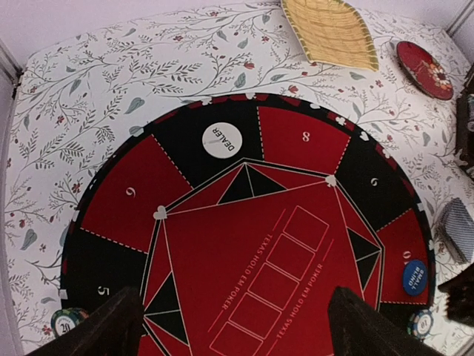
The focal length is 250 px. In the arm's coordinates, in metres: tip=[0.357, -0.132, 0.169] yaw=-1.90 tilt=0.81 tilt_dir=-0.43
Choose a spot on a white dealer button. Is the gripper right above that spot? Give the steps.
White dealer button: at (220, 139)
Spot straight below the gripper: (220, 280)
Offset right in the picture: about -0.003 m
Offset up in the picture: about 0.160 m
Picture right, in the arm's axes = (cos(yaw), sin(yaw)) = (cos(-1.90), sin(-1.90)) = (-0.323, -0.946)
Picture up, in the arm's axes = (-sin(yaw), cos(yaw)) = (0.946, -0.323)
Move = offset right * picture right + offset up * picture up = -0.003 * (-0.323, -0.946) + 0.160 * (0.946, -0.323) = (0.152, -0.049) m
New position = tip + move = (0.357, -0.132) + (0.152, -0.049) = (0.509, -0.181) m
Distance to move = sqrt(0.152^2 + (-0.049)^2) = 0.160 m
Lined up (within 0.02 m)? 0.160 >= 0.02, so no
